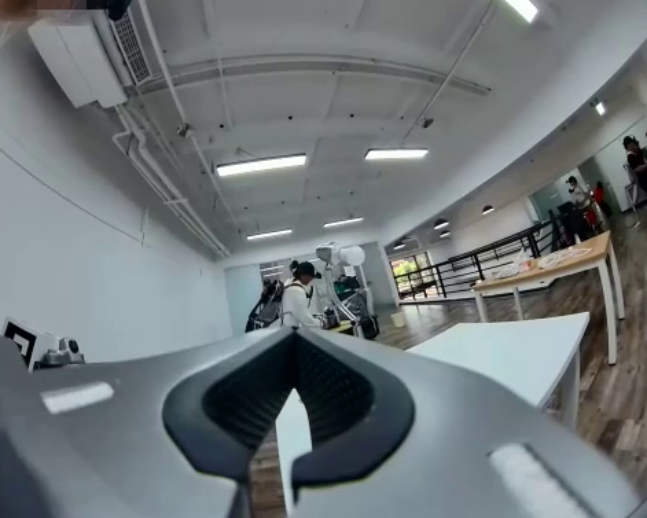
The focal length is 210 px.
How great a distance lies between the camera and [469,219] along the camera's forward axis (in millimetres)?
5478

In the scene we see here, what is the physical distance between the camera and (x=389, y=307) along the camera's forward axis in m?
6.010

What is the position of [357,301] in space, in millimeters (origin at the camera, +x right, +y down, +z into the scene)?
(499, 620, 3012)

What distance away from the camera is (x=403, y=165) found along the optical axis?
15.689 ft

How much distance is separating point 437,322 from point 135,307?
4.805 metres

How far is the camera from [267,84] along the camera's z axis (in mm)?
1958

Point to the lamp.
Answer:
(341,259)

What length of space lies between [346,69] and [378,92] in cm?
88.1

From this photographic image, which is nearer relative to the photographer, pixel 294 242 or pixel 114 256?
pixel 114 256

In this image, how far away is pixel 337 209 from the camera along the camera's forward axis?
645.4 cm

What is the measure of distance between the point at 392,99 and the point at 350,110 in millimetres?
712

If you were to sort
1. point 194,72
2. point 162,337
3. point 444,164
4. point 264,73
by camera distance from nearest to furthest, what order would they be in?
point 194,72 < point 264,73 < point 162,337 < point 444,164

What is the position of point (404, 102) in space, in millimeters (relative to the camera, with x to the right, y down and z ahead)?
(1434, -2533, 2762)

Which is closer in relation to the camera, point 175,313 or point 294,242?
point 175,313

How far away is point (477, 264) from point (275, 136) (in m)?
4.684

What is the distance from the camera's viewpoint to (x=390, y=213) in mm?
6211

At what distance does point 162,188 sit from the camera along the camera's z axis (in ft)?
7.165

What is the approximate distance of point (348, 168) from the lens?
4.576 metres
